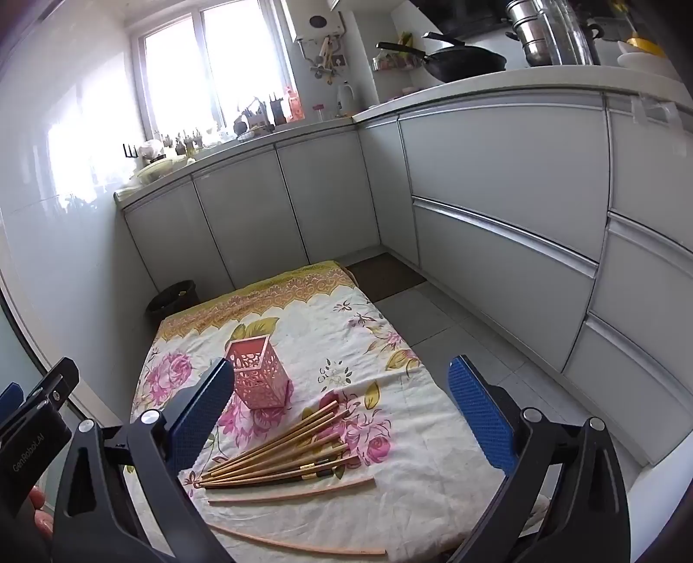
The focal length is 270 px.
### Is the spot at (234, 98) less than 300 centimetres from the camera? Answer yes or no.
Yes

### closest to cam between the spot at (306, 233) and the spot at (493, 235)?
The spot at (493, 235) is in front.

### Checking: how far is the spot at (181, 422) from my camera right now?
Estimated at 6.5 centimetres.

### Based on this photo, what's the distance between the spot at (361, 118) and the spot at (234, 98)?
About 105.4 centimetres.

